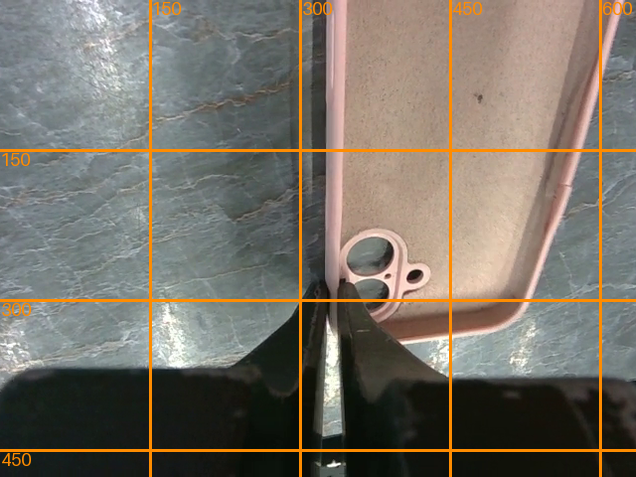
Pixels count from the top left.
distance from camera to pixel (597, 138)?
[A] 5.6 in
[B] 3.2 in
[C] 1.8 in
A
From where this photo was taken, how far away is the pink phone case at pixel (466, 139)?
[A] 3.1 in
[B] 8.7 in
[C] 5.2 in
C
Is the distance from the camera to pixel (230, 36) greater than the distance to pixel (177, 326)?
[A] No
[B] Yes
A
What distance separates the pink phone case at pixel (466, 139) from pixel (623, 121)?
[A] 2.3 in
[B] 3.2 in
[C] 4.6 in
A
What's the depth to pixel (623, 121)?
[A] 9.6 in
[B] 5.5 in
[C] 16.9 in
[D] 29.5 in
B
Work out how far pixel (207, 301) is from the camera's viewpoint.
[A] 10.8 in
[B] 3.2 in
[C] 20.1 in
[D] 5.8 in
D
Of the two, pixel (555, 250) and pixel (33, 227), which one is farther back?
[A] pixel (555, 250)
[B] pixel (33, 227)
A
